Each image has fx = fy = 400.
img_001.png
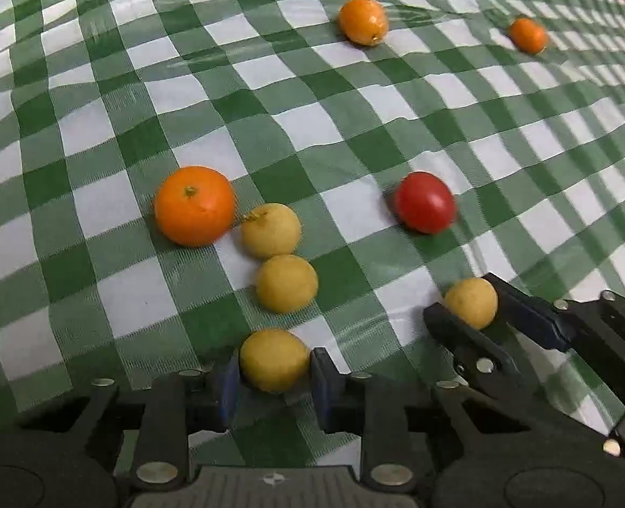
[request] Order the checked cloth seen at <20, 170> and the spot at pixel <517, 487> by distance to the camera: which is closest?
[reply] spot at pixel <517, 487>
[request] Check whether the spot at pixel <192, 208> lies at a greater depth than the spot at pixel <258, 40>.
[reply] No.
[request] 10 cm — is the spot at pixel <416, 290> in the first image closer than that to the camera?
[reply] No.
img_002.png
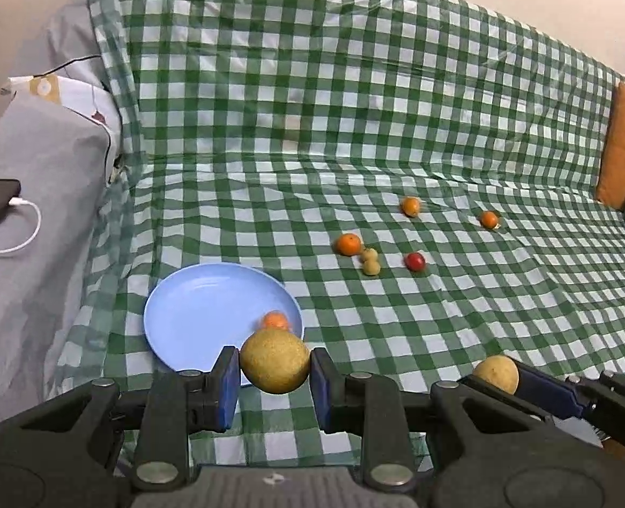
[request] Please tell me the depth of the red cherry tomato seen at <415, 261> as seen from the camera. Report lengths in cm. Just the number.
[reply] 65.0
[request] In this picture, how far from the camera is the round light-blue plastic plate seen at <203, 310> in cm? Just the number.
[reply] 50.2
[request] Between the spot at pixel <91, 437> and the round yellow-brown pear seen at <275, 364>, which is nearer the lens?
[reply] spot at pixel <91, 437>
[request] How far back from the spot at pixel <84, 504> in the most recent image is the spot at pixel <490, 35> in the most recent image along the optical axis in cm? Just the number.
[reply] 76.3
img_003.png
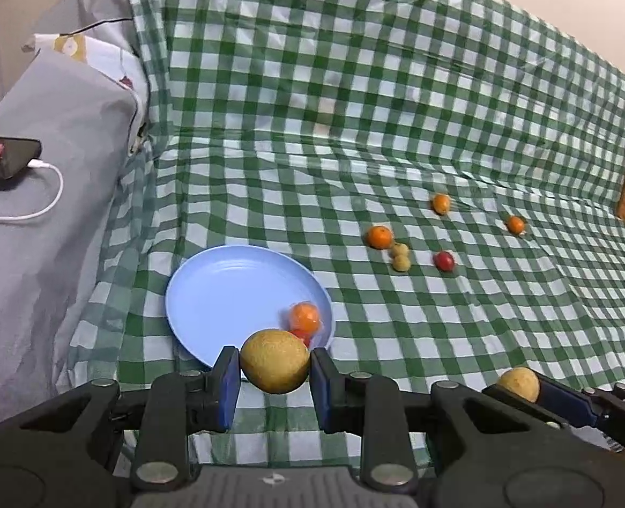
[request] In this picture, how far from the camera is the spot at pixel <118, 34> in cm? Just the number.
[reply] 58.4
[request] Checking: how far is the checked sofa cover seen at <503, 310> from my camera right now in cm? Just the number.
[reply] 59.4
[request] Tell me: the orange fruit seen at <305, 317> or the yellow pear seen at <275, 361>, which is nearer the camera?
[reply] yellow pear
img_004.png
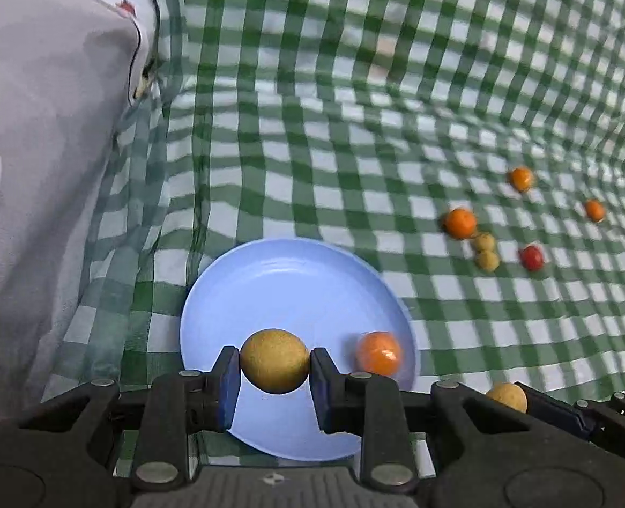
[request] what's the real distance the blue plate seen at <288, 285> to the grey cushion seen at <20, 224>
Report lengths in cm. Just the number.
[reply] 22.9
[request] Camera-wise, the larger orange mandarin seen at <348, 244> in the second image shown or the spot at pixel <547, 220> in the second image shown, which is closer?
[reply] larger orange mandarin seen at <348, 244> in the second image shown
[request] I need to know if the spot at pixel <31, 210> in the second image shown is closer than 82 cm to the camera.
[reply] Yes.
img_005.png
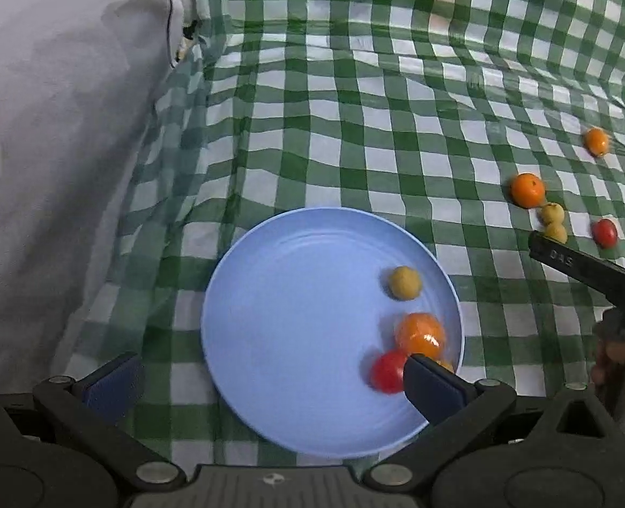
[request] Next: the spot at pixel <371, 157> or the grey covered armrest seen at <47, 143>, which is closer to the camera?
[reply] grey covered armrest seen at <47, 143>
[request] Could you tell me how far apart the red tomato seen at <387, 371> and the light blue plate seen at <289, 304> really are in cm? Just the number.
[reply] 9.3
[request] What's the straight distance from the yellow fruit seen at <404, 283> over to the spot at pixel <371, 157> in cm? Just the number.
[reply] 15.5
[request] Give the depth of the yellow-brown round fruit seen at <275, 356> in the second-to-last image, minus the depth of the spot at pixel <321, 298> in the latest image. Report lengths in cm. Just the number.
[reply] -18.0
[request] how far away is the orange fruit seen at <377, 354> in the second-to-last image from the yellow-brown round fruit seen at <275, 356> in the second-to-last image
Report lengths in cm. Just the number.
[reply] 19.4
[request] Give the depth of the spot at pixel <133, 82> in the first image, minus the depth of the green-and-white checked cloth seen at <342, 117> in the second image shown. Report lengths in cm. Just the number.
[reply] -61.3
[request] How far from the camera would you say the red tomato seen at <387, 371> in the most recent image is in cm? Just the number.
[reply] 27.4
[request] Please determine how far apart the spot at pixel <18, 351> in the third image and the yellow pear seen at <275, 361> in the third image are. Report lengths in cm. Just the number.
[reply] 26.2
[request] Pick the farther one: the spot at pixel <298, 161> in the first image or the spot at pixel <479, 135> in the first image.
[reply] spot at pixel <479, 135> in the first image
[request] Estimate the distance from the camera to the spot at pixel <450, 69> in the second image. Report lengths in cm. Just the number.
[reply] 82.8
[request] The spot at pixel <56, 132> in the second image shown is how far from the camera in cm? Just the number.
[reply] 49.0
